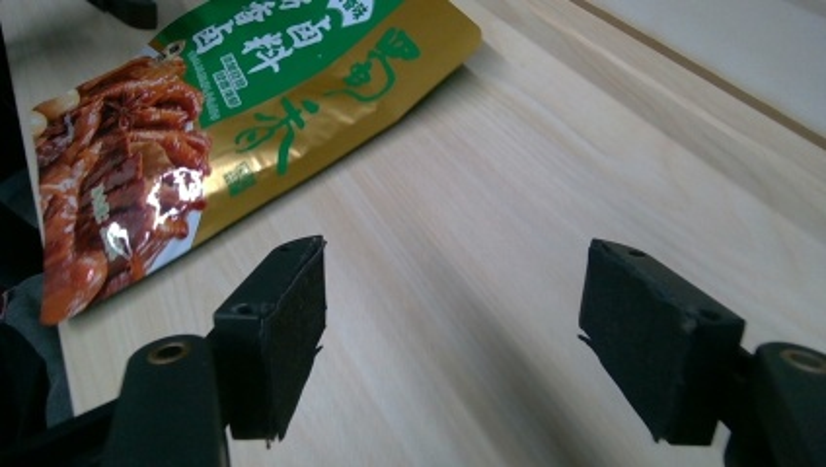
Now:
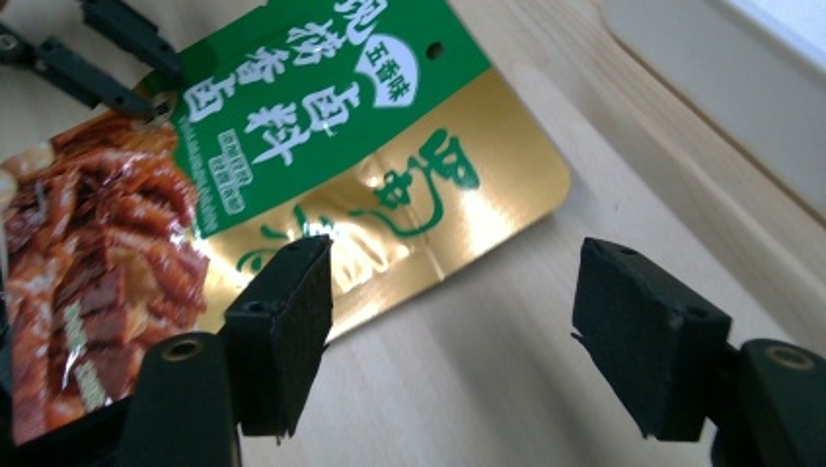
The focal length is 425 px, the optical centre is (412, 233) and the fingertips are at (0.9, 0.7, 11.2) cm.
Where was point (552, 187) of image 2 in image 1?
[469, 42]
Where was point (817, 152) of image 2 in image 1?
out of view
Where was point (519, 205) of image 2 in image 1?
[447, 58]
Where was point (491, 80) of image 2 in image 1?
out of view
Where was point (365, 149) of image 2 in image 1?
[336, 54]
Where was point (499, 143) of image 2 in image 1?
[432, 24]
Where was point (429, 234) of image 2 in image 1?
[386, 94]
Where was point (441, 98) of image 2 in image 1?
[391, 9]
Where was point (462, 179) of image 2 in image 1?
[408, 54]
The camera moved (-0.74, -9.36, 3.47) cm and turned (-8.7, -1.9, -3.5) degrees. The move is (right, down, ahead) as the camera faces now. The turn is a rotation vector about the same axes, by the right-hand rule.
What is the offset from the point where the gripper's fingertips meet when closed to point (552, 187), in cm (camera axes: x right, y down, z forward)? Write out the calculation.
Match in image 1: (469, 42)
Lens distortion: small
Without the rotation = (469, 42) rotated by (8.7, 1.9, 3.5) degrees = (504, -39)
Shift in y = -39 - 187 = -226 px
Pixels from centre = -39 - 233 = -272 px
Depth = (focal length · move down - pixels from centre · move ahead) / shift = (425 · (-9.36) - (-272) · 3.47) / (-226) = (-3978 - (-943.84)) / (-226) = -3034.16 / (-226) = 13.4 cm
Right of the camera = (x - centre x) · depth / focal length = (552 - 412) · 13.4 / 425 = 4.4 cm
Down from the camera = (y - centre y) · depth / focal length = (187 - 233) · 13.4 / 425 = -1.5 cm
From the fingertips = (right, down, depth) - fingertips = (4.4, -1.5, 13.4) - (0.9, 0.7, 11.2) = (3.5, -2.2, 2.2) cm
Between the fingers? no
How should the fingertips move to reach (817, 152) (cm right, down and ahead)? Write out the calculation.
Match in image 1: out of view, so can't triangulate
Estimated depth ≈ 10.8 cm
Right of the camera = (x - centre x) · depth / focal length = (817 - 412) · 10.8 / 425 = 10.3 cm
Down from the camera = (y - centre y) · depth / focal length = (152 - 233) · 10.8 / 425 = -2.1 cm
From the fingertips = (right, down, depth) - fingertips = (10.3, -2.1, 10.8) - (0.9, 0.7, 11.2) = (9.4, -2.8, -0.4) cm
Between the fingers? no
